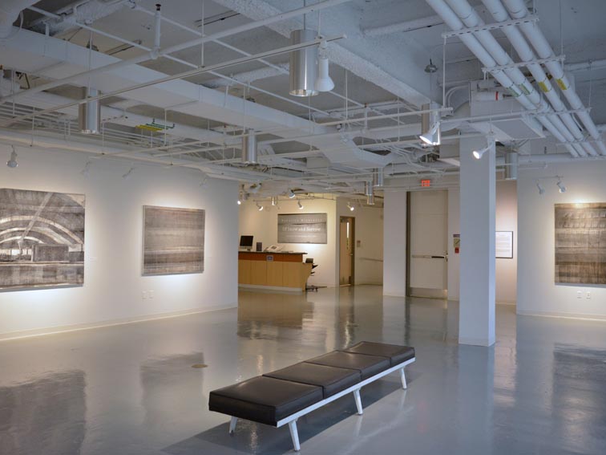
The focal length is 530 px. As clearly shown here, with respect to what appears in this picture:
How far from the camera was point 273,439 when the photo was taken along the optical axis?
164 inches

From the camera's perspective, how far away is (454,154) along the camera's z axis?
31.7 feet

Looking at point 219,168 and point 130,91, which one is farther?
point 219,168

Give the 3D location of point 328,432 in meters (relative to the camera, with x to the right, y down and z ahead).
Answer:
(0.20, 1.65, 4.31)

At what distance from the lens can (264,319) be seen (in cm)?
1038

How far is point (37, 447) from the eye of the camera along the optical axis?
3909 millimetres

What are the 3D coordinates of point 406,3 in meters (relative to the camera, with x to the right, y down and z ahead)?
(0.93, -2.00, 4.78)

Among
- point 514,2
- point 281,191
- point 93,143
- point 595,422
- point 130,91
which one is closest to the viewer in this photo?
point 514,2

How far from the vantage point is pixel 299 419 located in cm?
461

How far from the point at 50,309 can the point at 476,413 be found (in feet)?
22.3

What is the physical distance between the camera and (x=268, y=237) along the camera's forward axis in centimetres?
1863

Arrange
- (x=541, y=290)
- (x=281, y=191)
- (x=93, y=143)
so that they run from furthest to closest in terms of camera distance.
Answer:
(x=281, y=191)
(x=541, y=290)
(x=93, y=143)

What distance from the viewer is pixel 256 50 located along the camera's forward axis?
5.86 metres

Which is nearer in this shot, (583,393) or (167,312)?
(583,393)

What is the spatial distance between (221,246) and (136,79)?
23.3 feet

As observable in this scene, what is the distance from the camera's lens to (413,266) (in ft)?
48.4

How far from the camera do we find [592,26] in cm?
550

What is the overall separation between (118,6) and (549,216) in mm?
9676

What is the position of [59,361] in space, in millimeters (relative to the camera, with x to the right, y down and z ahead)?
(-3032, 1668, 6604)

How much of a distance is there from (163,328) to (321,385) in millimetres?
5560

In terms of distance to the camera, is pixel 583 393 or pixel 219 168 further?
pixel 219 168

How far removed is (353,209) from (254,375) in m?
11.9

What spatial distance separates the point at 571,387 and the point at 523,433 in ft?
5.81
